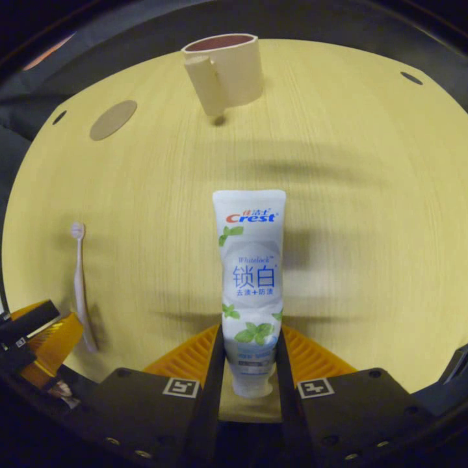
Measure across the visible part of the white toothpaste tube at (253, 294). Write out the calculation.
Physical size ≈ 3.4 cm
Opposite edges: (221, 294), (281, 294)
Size in pixels = 281 - 221 = 60 px
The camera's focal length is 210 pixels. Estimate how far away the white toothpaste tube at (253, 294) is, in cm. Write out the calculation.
Distance from the camera = focal length × physical size / size in pixels = 210 × 3.4 / 60 = 11.9 cm
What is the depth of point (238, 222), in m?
0.118
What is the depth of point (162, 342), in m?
0.162
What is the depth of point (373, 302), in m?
0.150
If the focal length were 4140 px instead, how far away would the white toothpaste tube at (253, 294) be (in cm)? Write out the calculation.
Distance from the camera = focal length × physical size / size in pixels = 4140 × 3.4 / 60 = 234.6 cm
